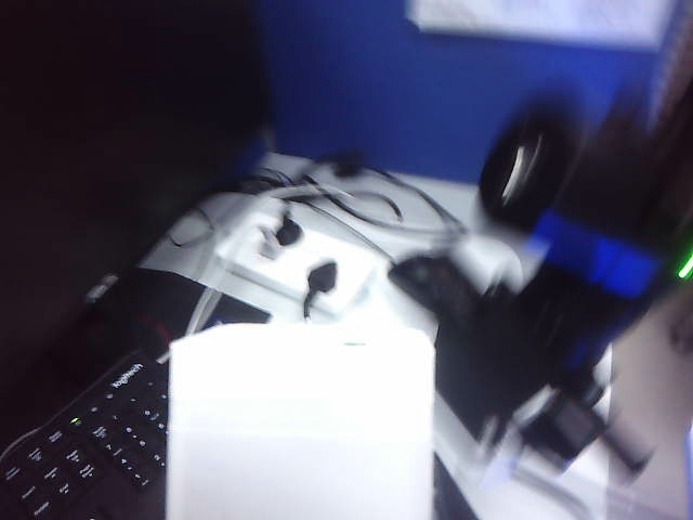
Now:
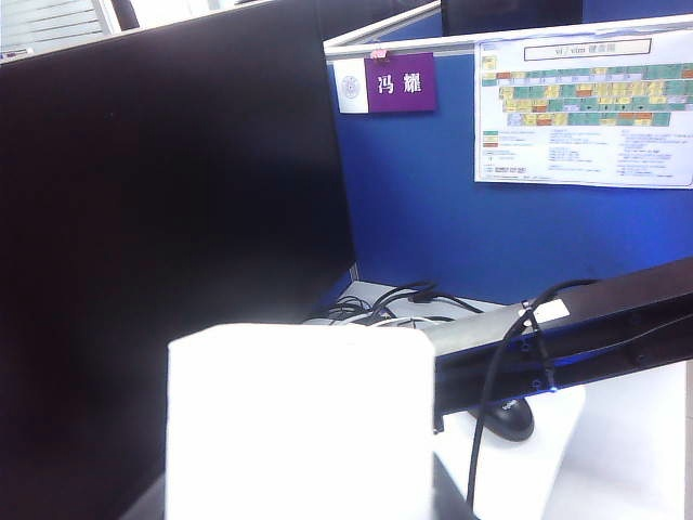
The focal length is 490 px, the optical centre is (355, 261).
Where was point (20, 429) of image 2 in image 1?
out of view
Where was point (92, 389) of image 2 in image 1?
out of view
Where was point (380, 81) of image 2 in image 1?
out of view
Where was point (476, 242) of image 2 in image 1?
[410, 106]
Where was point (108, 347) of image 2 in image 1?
out of view
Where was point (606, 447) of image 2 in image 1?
hidden
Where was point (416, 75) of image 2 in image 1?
out of view
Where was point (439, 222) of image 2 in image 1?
[368, 80]
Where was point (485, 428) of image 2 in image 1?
[418, 305]
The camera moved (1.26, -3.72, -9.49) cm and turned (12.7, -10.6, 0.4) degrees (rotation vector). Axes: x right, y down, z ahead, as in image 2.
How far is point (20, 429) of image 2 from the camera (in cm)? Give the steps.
In image 1: out of view, so can't triangulate
Depth by eye ≈ 33.7 cm
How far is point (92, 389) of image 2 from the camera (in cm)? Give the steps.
In image 1: out of view, so can't triangulate
Depth by eye ≈ 38.2 cm
